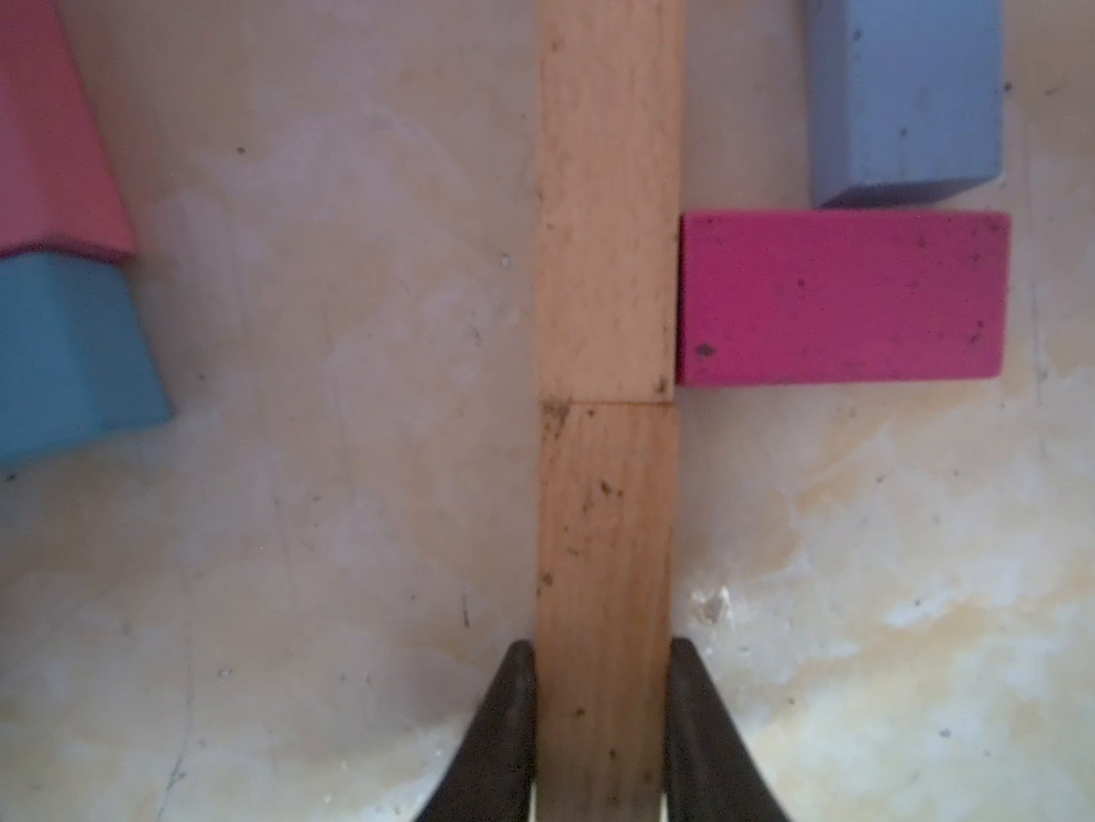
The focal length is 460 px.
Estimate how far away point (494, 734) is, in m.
0.069
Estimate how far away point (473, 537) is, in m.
0.095
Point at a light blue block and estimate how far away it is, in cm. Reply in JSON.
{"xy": [907, 75], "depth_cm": 8.0}
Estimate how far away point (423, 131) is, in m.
0.087
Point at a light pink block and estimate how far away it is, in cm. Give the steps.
Location: (816, 295)
Opposite edges: (681, 298), (1005, 296)
Span in pixels = sqrt((1005 - 681)^2 + (298 - 296)^2) = 324 px
Real span: about 6.1 cm
Distance = focal length * real span / span in pixels = 460 * 6.1 / 324 = 8.7 cm
